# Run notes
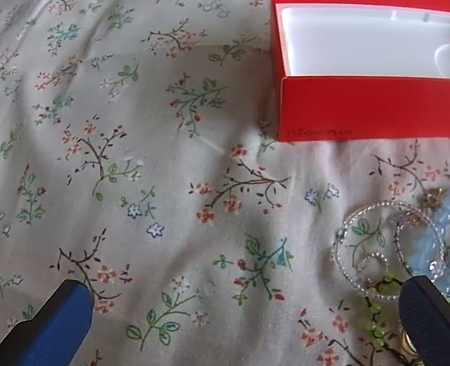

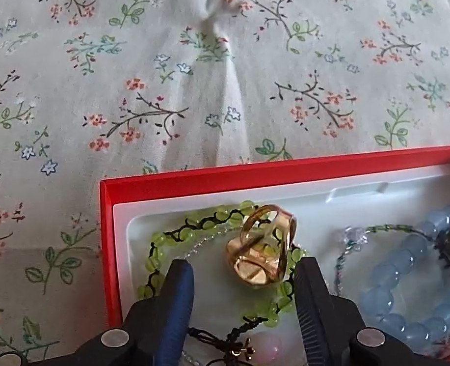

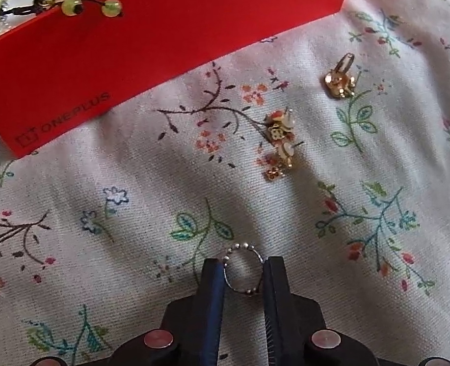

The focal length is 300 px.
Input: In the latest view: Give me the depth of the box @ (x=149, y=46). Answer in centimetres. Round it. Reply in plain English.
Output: Around 12 cm.
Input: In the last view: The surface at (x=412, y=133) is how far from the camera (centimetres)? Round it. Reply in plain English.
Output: I'd say 14 cm.
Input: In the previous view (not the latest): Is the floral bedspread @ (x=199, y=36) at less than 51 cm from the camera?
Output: Yep
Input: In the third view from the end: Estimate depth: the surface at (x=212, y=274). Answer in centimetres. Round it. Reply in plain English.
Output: The depth is 19 cm.
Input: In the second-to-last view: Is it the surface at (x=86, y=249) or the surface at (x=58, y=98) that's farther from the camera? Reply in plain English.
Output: That would be the surface at (x=58, y=98).
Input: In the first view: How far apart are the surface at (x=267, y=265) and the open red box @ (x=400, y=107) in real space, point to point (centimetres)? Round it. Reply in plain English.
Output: Roughly 12 cm in a straight line.
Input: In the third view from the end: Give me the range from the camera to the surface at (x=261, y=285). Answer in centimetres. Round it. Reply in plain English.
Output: It's roughly 18 cm from the lens.
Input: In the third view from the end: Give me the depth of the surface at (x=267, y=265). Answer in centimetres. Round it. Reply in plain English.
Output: Depth: 19 cm.
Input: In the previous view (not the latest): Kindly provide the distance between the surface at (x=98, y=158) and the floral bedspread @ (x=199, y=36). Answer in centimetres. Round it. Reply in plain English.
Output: That's roughly 12 cm.
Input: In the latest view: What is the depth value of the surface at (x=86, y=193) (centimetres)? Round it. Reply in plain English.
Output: Maybe 12 cm.
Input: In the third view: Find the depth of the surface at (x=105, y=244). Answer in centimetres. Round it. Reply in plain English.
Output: It's roughly 12 cm from the lens.
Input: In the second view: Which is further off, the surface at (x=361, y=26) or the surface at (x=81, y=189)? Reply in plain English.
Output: The surface at (x=361, y=26) sits farther back.
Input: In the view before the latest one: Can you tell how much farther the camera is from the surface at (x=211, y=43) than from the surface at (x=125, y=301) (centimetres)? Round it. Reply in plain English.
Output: Estimated 12 cm.
